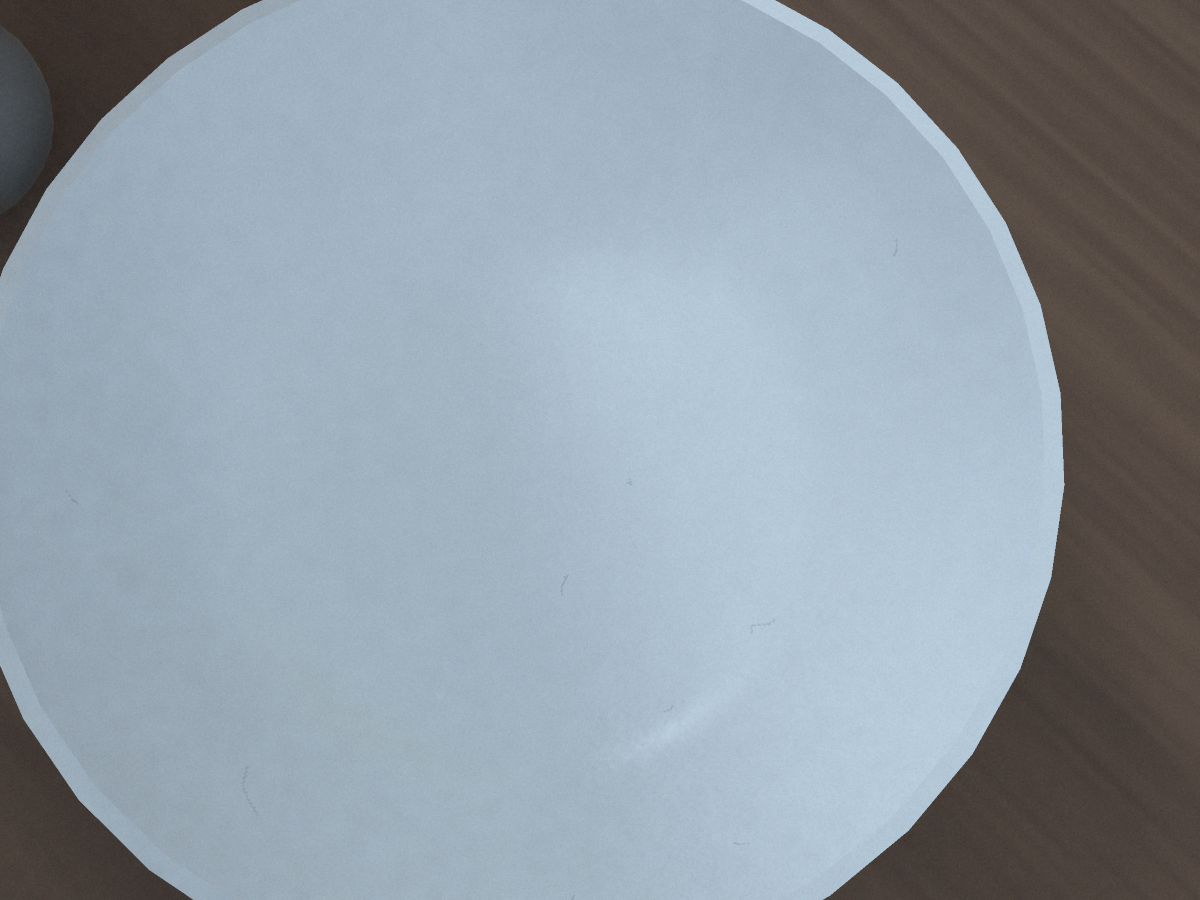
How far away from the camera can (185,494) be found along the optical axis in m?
0.297

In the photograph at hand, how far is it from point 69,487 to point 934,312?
5.73 inches

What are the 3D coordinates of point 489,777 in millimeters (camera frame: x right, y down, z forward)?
(-18, 54, 287)

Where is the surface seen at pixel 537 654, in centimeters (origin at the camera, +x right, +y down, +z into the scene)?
(-1.1, 3.5, 29.6)

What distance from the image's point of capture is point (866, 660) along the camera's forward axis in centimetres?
28.2

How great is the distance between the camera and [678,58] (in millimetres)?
303

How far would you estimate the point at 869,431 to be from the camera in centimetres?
29.9

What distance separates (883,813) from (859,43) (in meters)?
0.153

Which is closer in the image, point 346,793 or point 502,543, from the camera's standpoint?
point 346,793

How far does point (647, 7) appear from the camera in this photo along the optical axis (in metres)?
0.299

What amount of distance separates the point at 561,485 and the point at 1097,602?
96 millimetres

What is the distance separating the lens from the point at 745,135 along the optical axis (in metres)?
0.305

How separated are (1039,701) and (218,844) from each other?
139mm

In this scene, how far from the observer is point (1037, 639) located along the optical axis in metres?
0.301

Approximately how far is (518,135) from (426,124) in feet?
0.054

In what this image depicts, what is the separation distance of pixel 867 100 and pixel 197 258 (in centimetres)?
11.8

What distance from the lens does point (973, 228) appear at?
0.283 meters

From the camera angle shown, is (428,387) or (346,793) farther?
(428,387)

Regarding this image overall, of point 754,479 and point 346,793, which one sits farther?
point 754,479

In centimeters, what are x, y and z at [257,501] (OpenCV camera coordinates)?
(-6.0, 0.9, 30.3)

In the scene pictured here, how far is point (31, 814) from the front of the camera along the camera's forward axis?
0.292 m
